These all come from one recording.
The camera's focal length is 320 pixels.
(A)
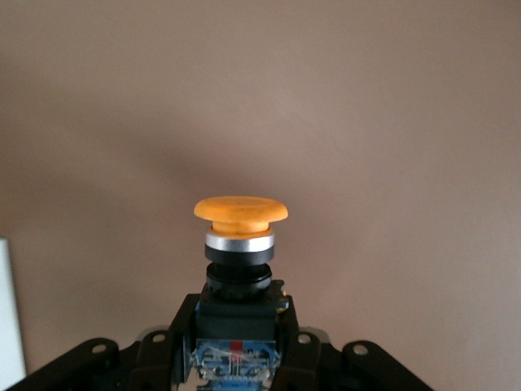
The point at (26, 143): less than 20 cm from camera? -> No.
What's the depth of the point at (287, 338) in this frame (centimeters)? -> Around 12.1 cm.
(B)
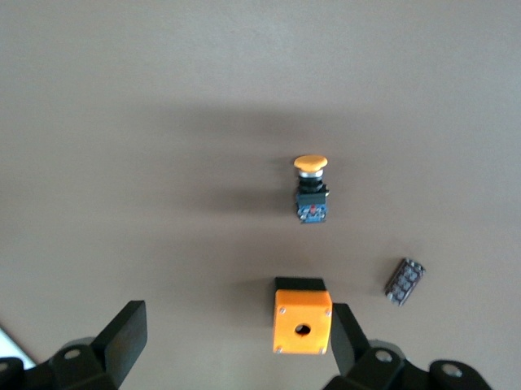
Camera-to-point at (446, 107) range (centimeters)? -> The point at (446, 107) sits about 37.0 cm away.
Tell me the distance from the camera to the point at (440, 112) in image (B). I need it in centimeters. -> Depth: 37.2 cm.
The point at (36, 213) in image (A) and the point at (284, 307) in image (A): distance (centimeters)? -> My estimate is 37.8 cm.
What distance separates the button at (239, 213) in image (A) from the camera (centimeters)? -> Looks like 12.6 cm.
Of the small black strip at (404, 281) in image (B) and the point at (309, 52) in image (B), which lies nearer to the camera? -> The point at (309, 52) in image (B), it seems.
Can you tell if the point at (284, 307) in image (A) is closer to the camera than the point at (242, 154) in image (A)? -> Yes.
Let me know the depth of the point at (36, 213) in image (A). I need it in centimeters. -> The camera is 38.7 cm from the point at (36, 213) in image (A).
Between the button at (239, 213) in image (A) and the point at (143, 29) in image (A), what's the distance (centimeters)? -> ~31.2 cm
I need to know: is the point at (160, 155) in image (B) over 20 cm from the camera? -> Yes.
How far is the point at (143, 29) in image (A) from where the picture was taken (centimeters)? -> 34.6 cm.
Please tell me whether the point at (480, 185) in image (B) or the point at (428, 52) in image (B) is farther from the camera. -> Farther: the point at (480, 185) in image (B)
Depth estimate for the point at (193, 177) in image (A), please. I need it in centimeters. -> Its depth is about 38.1 cm.
